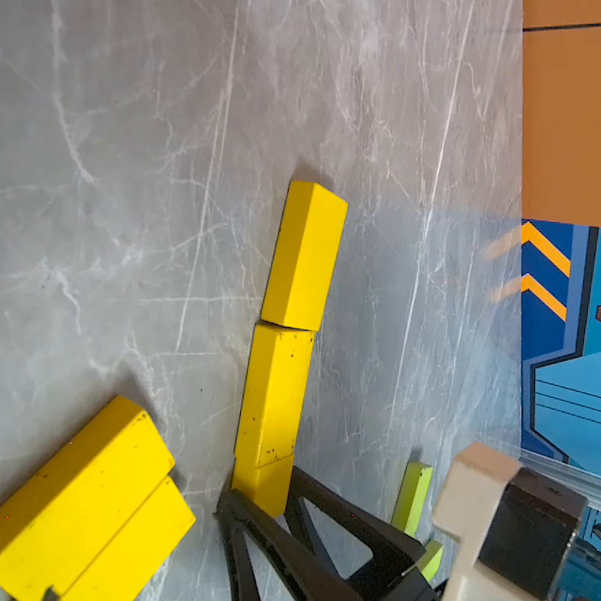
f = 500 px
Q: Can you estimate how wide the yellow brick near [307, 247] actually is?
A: My estimate is 2.9 centimeters.
